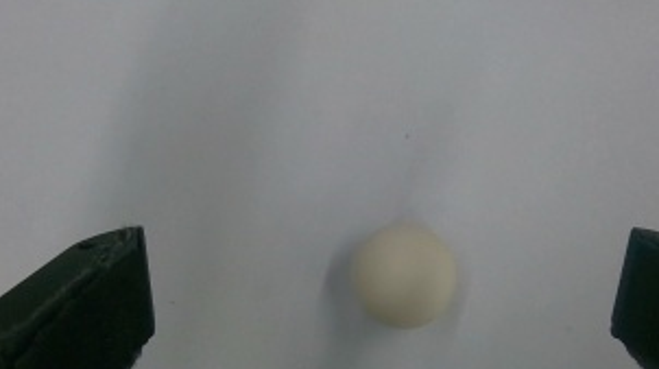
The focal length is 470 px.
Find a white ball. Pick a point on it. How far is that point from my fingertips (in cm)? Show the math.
Where the fingertips would meet: at (383, 238), depth ≈ 11.2 cm
White ball: at (402, 271), depth ≈ 16.7 cm
Ahead = object depth - fingertip depth = 16.7 - 11.2 = 5.5 cm
Right of the fingertips ≈ 1.2 cm
Down from the fingertips ≈ 1.5 cm
Straight-line distance = sqrt(ahead^2 + right^2 + down^2) = sqrt(5.5^2 + 1.2^2 + 1.5^2) = 5.8 cm
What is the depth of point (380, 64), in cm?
20.9
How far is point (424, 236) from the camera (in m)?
0.176
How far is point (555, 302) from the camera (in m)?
0.192
